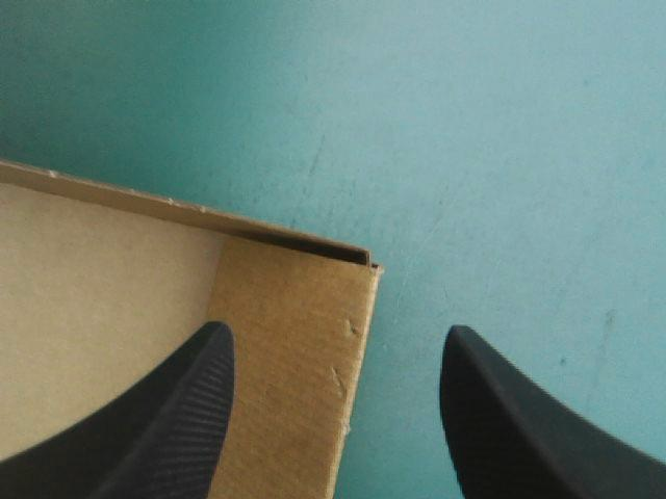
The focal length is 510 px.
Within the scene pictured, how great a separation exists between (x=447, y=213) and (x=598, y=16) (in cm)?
15.9

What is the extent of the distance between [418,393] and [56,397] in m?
0.20

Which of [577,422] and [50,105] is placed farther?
[50,105]

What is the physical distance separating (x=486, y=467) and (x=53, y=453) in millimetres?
69

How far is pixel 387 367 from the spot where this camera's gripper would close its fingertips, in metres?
0.19

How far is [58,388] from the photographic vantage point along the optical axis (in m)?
0.29

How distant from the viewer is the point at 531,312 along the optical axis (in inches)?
11.96

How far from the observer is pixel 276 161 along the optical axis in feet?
1.01

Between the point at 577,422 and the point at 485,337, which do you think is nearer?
the point at 577,422

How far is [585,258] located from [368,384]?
5.85 inches

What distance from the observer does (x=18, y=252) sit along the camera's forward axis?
290 mm

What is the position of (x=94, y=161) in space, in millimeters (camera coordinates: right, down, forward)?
(-139, -37, 302)

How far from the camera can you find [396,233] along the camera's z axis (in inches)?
12.02

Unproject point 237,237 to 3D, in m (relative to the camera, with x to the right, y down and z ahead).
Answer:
(-0.053, 0.007, 0.288)

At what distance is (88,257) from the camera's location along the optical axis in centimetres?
29.3

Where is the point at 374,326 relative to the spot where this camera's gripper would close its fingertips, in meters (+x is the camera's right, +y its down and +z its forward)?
(0.023, 0.027, 0.178)

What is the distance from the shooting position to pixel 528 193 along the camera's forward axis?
0.31m

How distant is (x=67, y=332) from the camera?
0.29m

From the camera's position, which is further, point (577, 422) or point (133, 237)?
point (133, 237)

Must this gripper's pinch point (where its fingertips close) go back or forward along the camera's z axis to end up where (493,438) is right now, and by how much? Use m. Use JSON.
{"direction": "back", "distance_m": 0.034}

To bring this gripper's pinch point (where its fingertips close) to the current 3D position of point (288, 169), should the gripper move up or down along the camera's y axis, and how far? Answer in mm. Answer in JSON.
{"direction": "up", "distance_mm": 65}

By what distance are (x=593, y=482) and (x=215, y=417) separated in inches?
2.81

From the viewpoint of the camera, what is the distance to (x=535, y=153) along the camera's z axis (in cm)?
31.4

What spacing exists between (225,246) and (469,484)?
219mm

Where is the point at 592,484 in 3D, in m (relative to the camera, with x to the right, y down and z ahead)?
(0.031, 0.031, 0.062)
